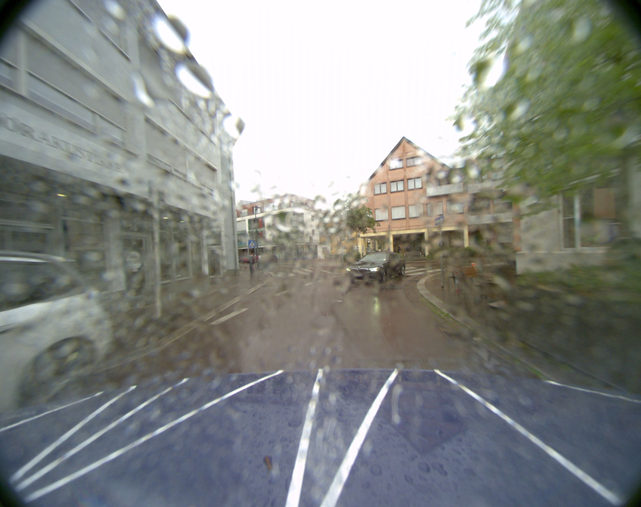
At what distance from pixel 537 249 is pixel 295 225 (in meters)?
36.6

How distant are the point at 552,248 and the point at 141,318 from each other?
1233cm

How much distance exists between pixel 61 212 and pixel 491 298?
9567 millimetres

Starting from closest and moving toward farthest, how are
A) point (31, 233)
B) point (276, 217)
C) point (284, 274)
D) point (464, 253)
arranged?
point (31, 233) → point (284, 274) → point (464, 253) → point (276, 217)

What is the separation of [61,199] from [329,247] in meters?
48.1

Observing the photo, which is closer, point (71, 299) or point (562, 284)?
point (71, 299)

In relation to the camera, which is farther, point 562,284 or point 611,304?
point 562,284

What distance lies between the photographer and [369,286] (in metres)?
10.5

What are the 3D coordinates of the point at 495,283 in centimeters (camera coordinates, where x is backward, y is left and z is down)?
(-516, -397, 62)

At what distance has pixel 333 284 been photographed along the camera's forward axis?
11590mm

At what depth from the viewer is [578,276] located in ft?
8.72

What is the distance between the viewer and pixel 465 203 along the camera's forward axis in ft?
80.8

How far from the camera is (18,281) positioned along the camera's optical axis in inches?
83.9

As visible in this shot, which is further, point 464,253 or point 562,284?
point 464,253

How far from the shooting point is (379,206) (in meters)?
28.3

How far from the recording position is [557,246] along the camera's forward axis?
687cm

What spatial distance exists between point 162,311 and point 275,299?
353 centimetres

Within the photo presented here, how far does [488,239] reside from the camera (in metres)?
26.1

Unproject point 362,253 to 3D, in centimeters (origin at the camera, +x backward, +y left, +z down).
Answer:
(-2958, -537, -34)

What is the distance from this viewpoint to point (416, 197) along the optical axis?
87.1 ft

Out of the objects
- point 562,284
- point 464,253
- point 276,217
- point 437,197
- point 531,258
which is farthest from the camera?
point 276,217

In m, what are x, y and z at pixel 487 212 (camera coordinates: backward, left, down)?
(-27.68, -20.41, -5.39)

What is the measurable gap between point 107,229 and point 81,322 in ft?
18.4
